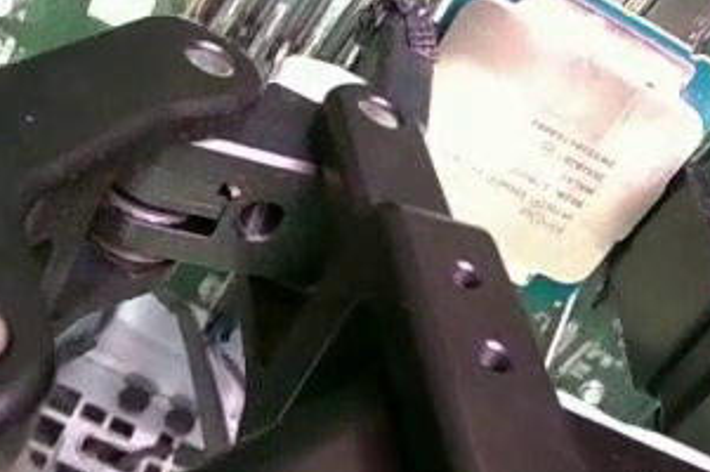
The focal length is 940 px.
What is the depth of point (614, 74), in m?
0.14
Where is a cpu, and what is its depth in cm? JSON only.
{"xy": [564, 140], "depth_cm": 14.9}
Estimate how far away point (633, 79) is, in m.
0.14
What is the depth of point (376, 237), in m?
0.09
